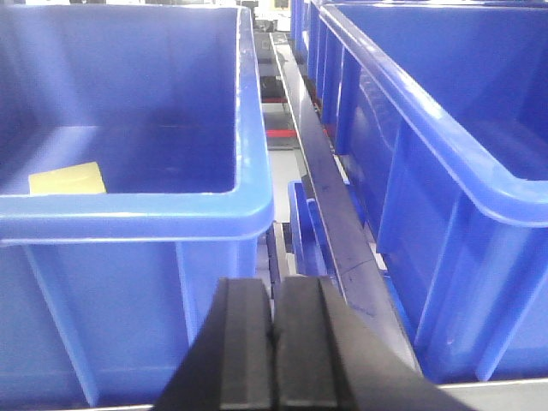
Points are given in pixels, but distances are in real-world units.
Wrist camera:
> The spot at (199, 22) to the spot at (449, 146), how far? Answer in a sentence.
Between the spot at (199, 22) and the spot at (449, 146), the distance is 43.4cm.
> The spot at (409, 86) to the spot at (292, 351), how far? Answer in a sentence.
Between the spot at (409, 86) and the spot at (292, 351), the distance is 25.0cm.
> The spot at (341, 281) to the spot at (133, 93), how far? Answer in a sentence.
Between the spot at (341, 281) and the spot at (133, 93), the distance is 42.4cm.
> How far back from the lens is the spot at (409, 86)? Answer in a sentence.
The estimated depth of the spot at (409, 86) from the camera is 29.2cm.
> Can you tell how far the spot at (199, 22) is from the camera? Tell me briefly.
The spot at (199, 22) appears at a camera distance of 55.9cm.
